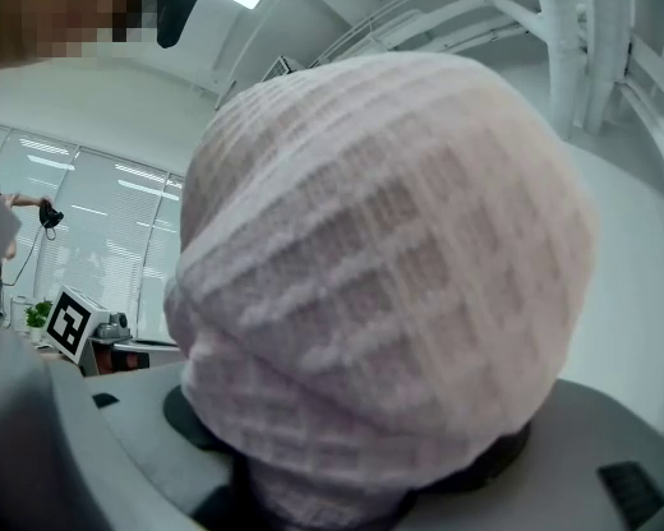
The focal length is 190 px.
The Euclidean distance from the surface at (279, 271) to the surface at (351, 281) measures 3.0 centimeters.
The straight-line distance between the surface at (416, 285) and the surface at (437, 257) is 1.2 centimeters.
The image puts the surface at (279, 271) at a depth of 7.8 centimeters.
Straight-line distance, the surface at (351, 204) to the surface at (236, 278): 6.0 centimeters.
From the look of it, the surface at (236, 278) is 8.4 centimeters from the camera.
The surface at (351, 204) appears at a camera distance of 6.6 centimeters.
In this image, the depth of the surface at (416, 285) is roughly 6.3 centimeters.
